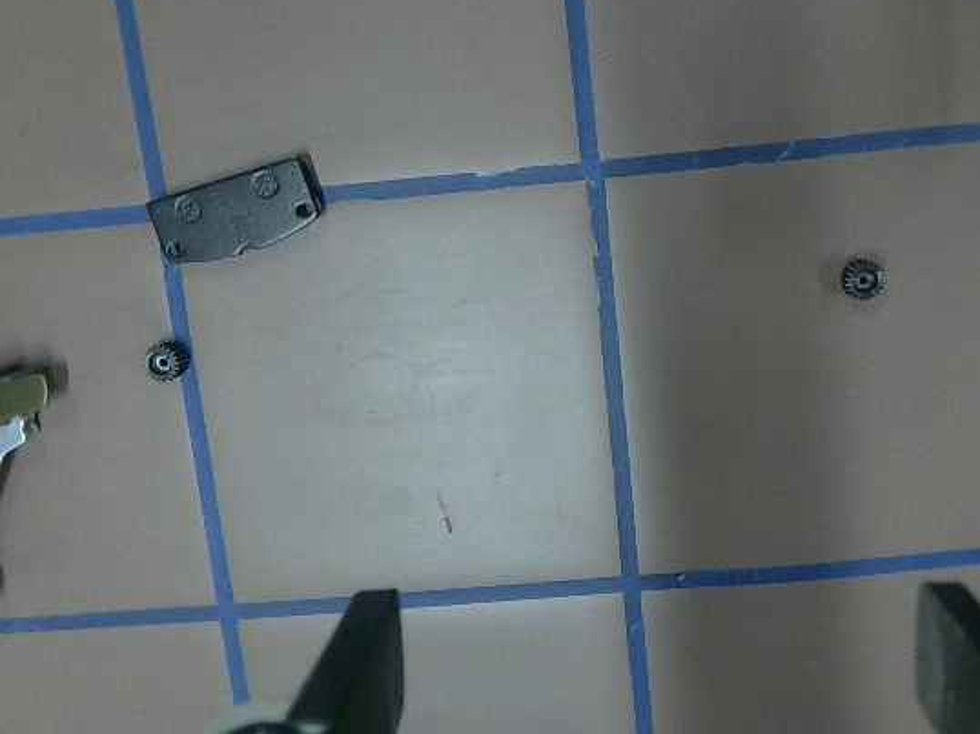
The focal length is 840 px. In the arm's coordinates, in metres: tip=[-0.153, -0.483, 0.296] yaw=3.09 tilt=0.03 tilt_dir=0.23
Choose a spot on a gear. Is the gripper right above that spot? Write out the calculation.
Gear: at (168, 359)
Spot straight below the gripper: (629, 336)
Gap right in the image ≈ -0.256 m
Gap up in the image ≈ -0.006 m
Image right, in the arm's axes = (cos(yaw), sin(yaw)) = (cos(3.09), sin(3.09)) = (-0.999, 0.052)
Image up, in the arm's axes = (-sin(yaw), cos(yaw)) = (-0.052, -0.999)
Move = gap right * image right + gap up * image up = -0.256 * (-0.999, 0.052) + (-0.006) * (-0.052, -0.999) = (0.256, -0.007) m
New position = tip + move = (-0.153, -0.483) + (0.256, -0.007) = (0.103, -0.490) m
Distance to move = sqrt(0.256^2 + (-0.007)^2) = 0.256 m
Lined up (within 0.02 m)? 0.256 >= 0.02, so no
